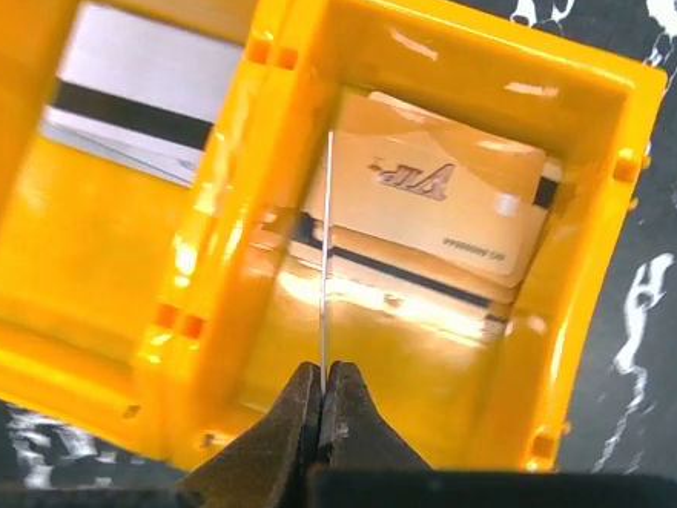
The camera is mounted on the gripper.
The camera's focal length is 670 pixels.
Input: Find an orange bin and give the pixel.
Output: 215,326
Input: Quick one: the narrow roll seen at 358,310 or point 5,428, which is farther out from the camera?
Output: Can't see any narrow roll
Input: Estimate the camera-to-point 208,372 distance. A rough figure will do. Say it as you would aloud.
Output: Nine inches
